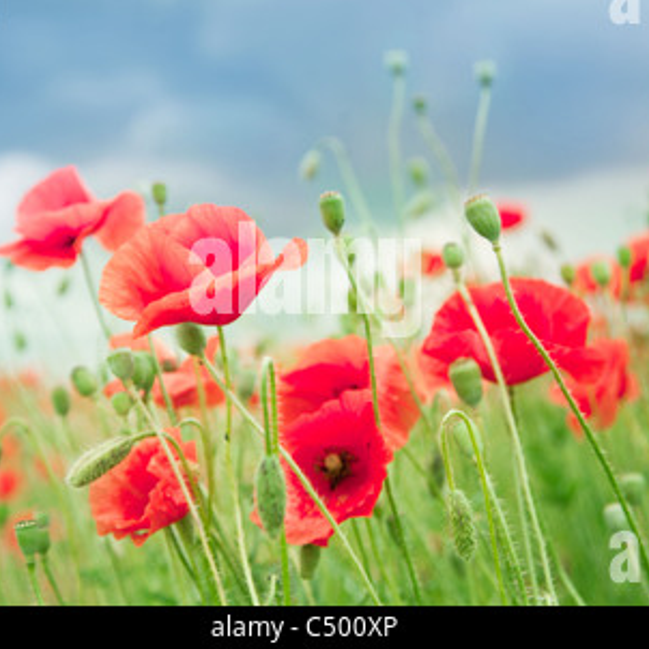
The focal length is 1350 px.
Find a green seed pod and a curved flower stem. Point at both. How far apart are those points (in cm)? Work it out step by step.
Green seed pod: pixel (271, 495), depth ≈ 37.6 cm
Curved flower stem: pixel (583, 424), depth ≈ 39.5 cm
Offset in the image plane ≈ 9.2 cm
Depth offset = 39.5 - 37.6 = 1.9 cm
Total distance = √(offset in the image plane² + depth offset²) = √(9.2² + 1.9²) = 9.4 cm
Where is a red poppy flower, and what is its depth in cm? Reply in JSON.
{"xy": [192, 269], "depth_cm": 41.7}
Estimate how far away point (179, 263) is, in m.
0.417
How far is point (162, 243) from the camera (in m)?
0.416
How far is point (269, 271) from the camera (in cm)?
40.6
